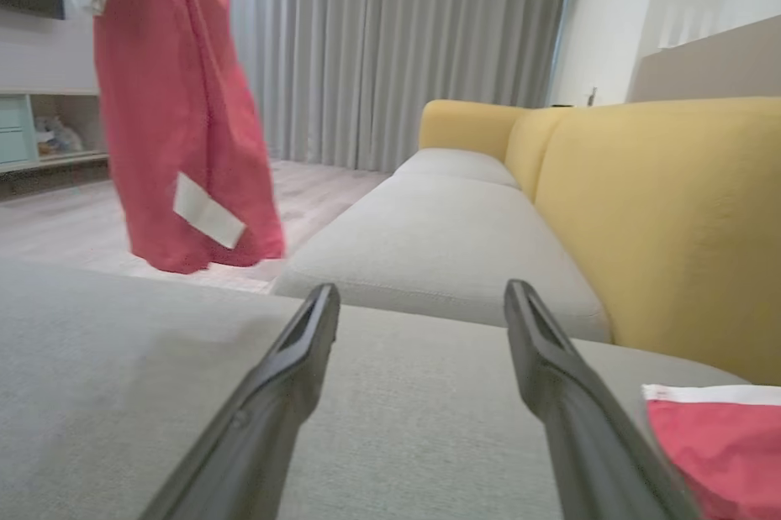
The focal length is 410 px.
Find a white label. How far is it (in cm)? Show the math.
Location: (208, 212)
Opposite edges: (176, 190), (238, 239)
Apparent size = √((238 − 176)² + (239 − 190)²) = 79 px
True size ≈ 6.3 cm
Distance from the camera = focal length × true size / apparent size = 410 × 6.3 / 79 = 32.7 cm
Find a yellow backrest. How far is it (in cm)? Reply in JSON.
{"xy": [719, 212], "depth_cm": 52.2}
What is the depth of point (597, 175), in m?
0.920
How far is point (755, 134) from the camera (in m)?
0.501
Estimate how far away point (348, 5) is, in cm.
340.0
